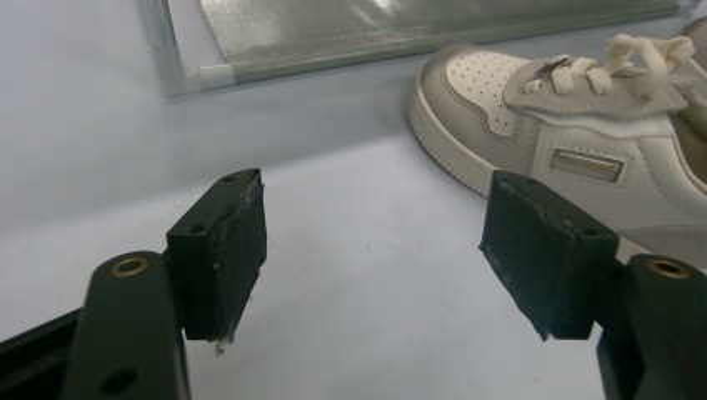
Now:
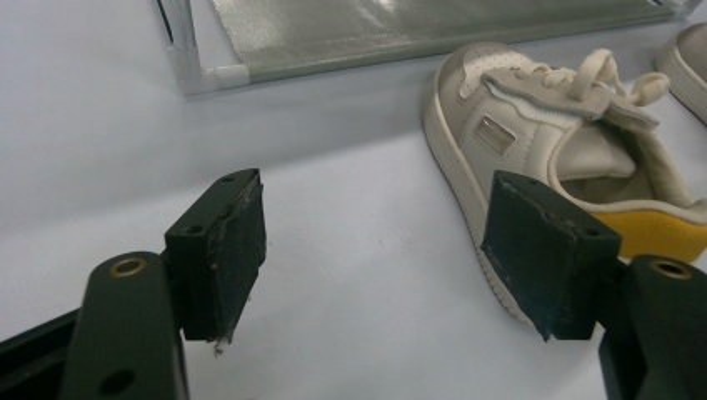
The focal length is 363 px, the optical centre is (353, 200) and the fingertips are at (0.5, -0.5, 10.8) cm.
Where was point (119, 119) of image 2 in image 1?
[98, 121]
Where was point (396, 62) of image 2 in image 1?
[387, 60]
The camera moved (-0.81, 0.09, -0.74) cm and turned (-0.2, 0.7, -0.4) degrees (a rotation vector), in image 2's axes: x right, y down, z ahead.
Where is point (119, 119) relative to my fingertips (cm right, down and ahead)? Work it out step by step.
In image 1: (98, 121)
Lens distortion: small
Without the rotation = (98, 121) rotated by (0.2, -0.7, 0.4) degrees = (92, 117)
Disparity in x = 92 - 119 = -27 px
Pixels from centre = 92 - 353 = -261 px
Depth = (focal length × move right - pixels from centre × move ahead) / disparity = (363 × (-0.81) - (-261) × (-0.74)) / (-27) = (-294.03 - 193.14) / (-27) = -487.17 / (-27) = 18.0 cm
Right of the camera = (x - centre x) × depth / focal length = (119 - 353) × 18.0 / 363 = -11.6 cm
Down from the camera = (y - centre y) × depth / focal length = (119 - 200) × 18.0 / 363 = -4.0 cm
From the fingertips = (right, down, depth) - fingertips = (-11.6, -4.0, 18.0) - (0.5, -0.5, 10.8) = (-12.1, -3.5, 7.2) cm
Between the fingers? no
